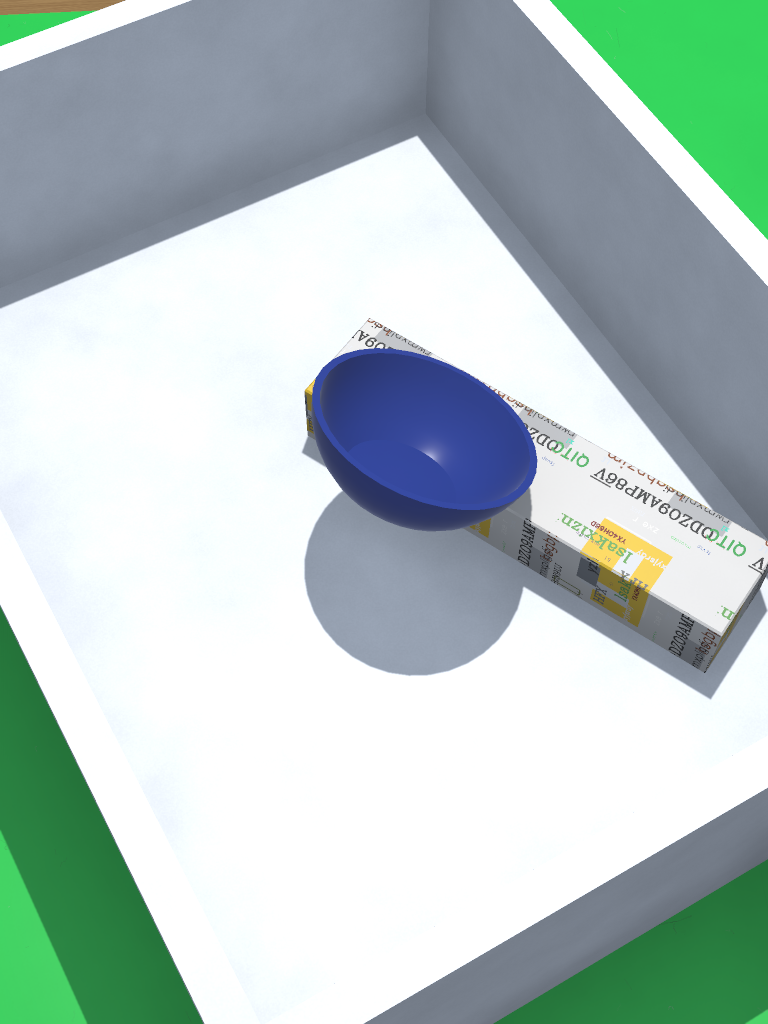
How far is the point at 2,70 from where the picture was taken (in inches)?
23.03

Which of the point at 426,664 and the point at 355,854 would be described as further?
the point at 426,664

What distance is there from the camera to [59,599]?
597 mm

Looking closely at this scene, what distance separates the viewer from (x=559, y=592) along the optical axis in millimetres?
599

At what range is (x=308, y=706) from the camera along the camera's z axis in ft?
1.881

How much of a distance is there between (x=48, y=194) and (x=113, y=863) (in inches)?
11.46

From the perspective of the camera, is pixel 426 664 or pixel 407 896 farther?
pixel 426 664

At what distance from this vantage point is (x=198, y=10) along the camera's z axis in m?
0.612

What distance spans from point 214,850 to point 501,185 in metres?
0.335

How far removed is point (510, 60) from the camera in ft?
2.070

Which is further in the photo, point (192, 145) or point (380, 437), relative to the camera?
point (192, 145)

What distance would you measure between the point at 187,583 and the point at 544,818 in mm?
170

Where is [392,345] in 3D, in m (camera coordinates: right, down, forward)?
(0.004, -0.069, 0.619)

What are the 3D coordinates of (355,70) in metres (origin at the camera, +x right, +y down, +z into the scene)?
(-0.013, -0.204, 0.687)

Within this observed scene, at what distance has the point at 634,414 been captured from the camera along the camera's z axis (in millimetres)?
644

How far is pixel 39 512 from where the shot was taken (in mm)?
617

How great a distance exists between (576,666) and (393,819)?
95 millimetres

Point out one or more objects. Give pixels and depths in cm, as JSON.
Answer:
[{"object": "bowl", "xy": [419, 440], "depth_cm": 59.0}]
